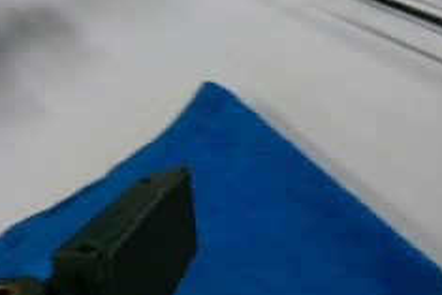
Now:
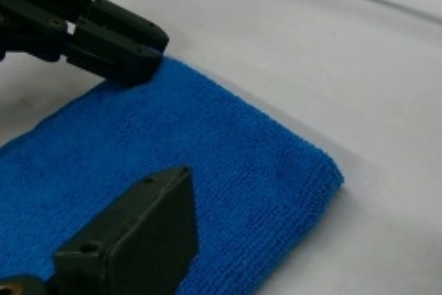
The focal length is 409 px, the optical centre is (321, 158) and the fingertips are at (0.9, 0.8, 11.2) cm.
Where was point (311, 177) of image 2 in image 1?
[421, 292]
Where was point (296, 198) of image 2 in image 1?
out of view
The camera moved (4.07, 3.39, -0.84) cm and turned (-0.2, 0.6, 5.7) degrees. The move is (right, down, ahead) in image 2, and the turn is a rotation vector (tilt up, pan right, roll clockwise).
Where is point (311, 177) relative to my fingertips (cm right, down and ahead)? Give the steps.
Same point in image 1: (421, 292)
Lens distortion: small
Without the rotation = (421, 292) rotated by (0.2, -0.6, -5.7) degrees = (429, 280)
Shift in x = 429 − 311 = 118 px
Pixels from centre = 429 − 321 = 108 px
Depth = (focal length × move right − pixels from centre × move ahead) / shift = (409 × 4.07 − 108 × (-0.84)) / 118 = (1664.63 − (-90.72)) / 118 = 1755.35 / 118 = 14.9 cm
Right of the camera = (x − centre x) × depth / focal length = (311 − 321) × 14.9 / 409 = -0.4 cm
Down from the camera = (y − centre y) × depth / focal length = (177 − 158) × 14.9 / 409 = 0.7 cm
Offset = (right, down, depth) − fingertips = (-0.4, 0.7, 14.9) − (0.9, 0.8, 11.2) = (-1.3, -0.1, 3.7) cm
Between the fingers? no
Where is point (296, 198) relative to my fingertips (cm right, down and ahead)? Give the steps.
Same point in image 1: out of view, so can't triangulate
Depth ≈ 15.0 cm
Right of the camera = (x − centre x) × depth / focal length = (296 − 321) × 15.0 / 409 = -0.9 cm
Down from the camera = (y − centre y) × depth / focal length = (198 − 158) × 15.0 / 409 = 1.5 cm
Offset = (right, down, depth) − fingertips = (-0.9, 1.5, 15.0) − (0.9, 0.8, 11.2) = (-1.8, 0.7, 3.8) cm
Between the fingers? no
